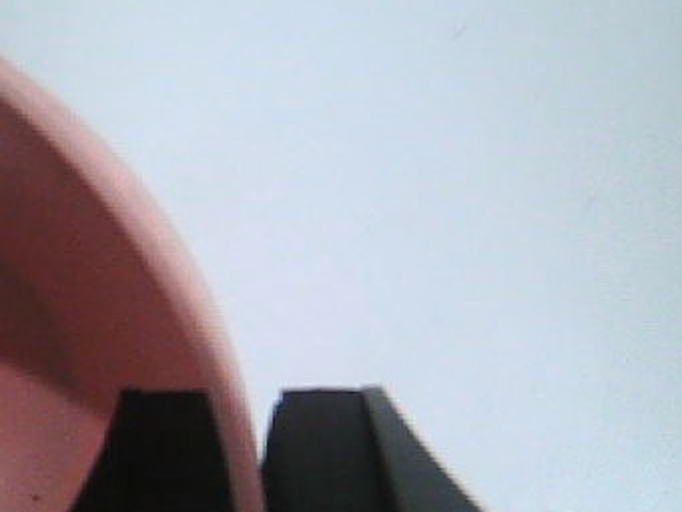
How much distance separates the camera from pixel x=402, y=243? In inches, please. 17.0 in
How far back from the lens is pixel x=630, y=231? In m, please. 0.480 m
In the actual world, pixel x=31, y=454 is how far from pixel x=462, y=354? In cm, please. 30.0 cm
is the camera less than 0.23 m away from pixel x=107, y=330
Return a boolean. true
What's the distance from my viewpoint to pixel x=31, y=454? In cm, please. 15.9 cm
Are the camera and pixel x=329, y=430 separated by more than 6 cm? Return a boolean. true
